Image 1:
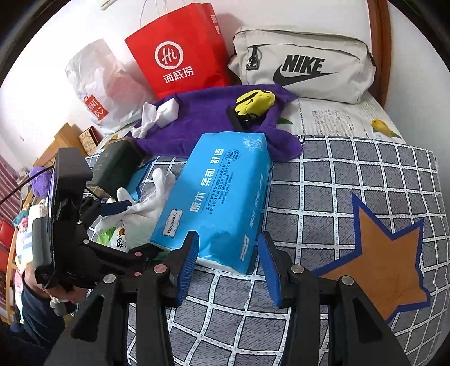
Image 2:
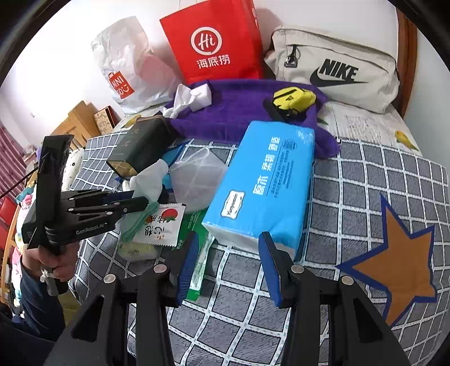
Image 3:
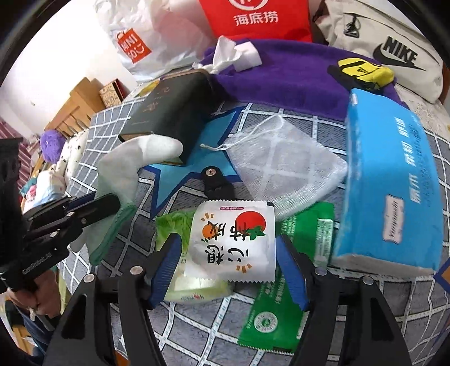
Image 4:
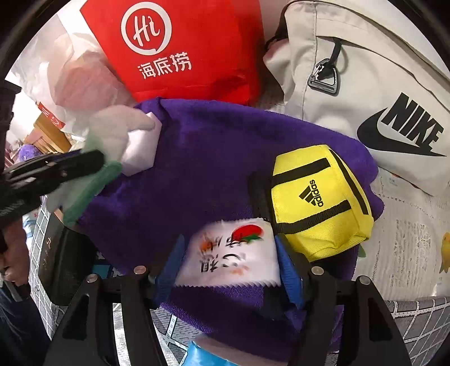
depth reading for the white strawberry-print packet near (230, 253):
110 mm
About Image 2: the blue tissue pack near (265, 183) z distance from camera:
157 mm
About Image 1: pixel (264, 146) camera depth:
192 mm
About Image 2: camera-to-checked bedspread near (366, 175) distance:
190 mm
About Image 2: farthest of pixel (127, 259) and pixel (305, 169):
Pixel (127, 259)
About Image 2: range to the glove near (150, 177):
214 mm
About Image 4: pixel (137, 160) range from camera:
183 mm
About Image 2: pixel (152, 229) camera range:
197 mm
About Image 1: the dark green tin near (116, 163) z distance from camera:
265 mm
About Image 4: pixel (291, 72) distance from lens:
151 mm
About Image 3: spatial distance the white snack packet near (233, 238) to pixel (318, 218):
71 mm
